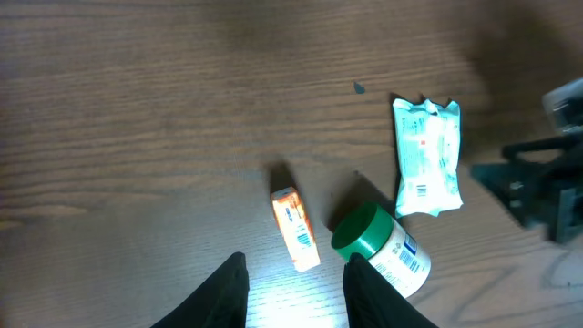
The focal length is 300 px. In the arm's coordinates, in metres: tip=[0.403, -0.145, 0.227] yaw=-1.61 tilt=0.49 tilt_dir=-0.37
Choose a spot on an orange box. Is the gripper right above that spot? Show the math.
Orange box: at (296, 231)
Going straight down, the gripper lands at: (256, 195)
Error right in the picture ≈ 0.035 m
Error up in the picture ≈ -0.030 m
Picture right, in the arm's axes = (cos(yaw), sin(yaw)) = (cos(-1.61), sin(-1.61)) = (-0.039, -0.999)
Picture up, in the arm's axes = (-sin(yaw), cos(yaw)) = (0.999, -0.039)
Move = error right · picture right + error up · picture up = 0.035 · (-0.039, -0.999) + (-0.030) · (0.999, -0.039) = (-0.031, -0.034) m
New position = tip + move = (0.403, -0.145) + (-0.031, -0.034) = (0.372, -0.179) m
Distance to move = √((-0.031)² + (-0.034)²) = 0.046 m
Lined up (within 0.02 m)? 0.046 ≥ 0.02, so no
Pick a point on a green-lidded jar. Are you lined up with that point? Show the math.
Green-lidded jar: at (378, 246)
Going straight down, the gripper lands at: (256, 195)
Error right in the picture ≈ 0.111 m
Error up in the picture ≈ -0.042 m
Picture right, in the arm's axes = (cos(yaw), sin(yaw)) = (cos(-1.61), sin(-1.61)) = (-0.039, -0.999)
Picture up, in the arm's axes = (-sin(yaw), cos(yaw)) = (0.999, -0.039)
Move = error right · picture right + error up · picture up = 0.111 · (-0.039, -0.999) + (-0.042) · (0.999, -0.039) = (-0.046, -0.109) m
New position = tip + move = (0.403, -0.145) + (-0.046, -0.109) = (0.357, -0.254) m
Distance to move = √((-0.046)² + (-0.109)²) = 0.118 m
Lined up (within 0.02 m)? 0.118 ≥ 0.02, so no
